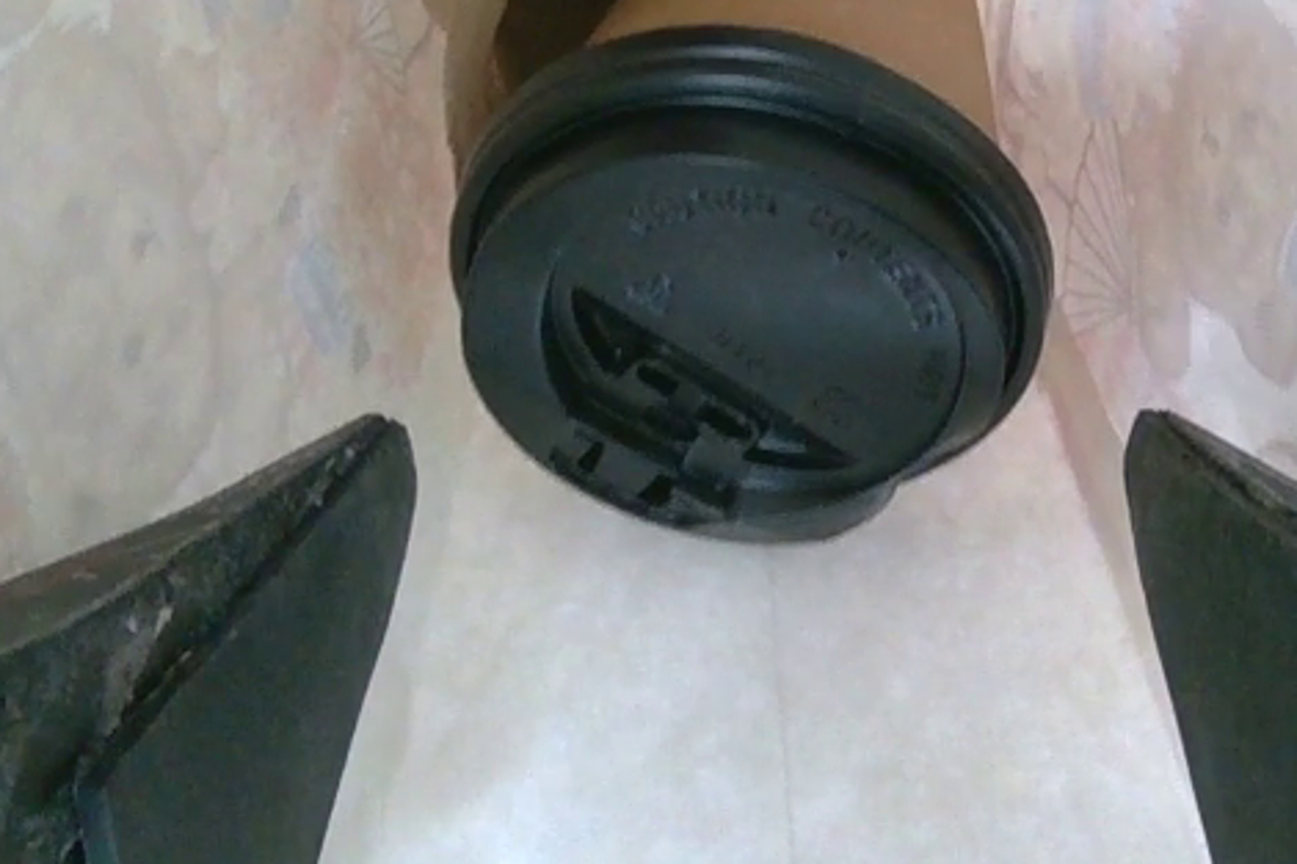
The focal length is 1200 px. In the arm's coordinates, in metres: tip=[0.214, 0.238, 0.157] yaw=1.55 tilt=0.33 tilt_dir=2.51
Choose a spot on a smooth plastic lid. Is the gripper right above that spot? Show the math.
Smooth plastic lid: at (754, 247)
Where the gripper would land: (740, 335)
Offset right in the picture ≈ 0.002 m
Offset up in the picture ≈ 0.014 m
Picture right, in the arm's axes = (cos(yaw), sin(yaw)) = (cos(1.55), sin(1.55)) = (0.021, 1.000)
Picture up, in the arm's axes = (-sin(yaw), cos(yaw)) = (-1.000, 0.021)
Move = offset right * picture right + offset up * picture up = 0.002 * (0.021, 1.000) + 0.014 * (-1.000, 0.021) = (-0.014, 0.002) m
Goal = tip + move = (0.214, 0.238) + (-0.014, 0.002) = (0.200, 0.240) m
Distance to move = sqrt((-0.014)^2 + 0.002^2) = 0.014 m
Lined up (within 0.02 m)? 0.014 < 0.02, so yes
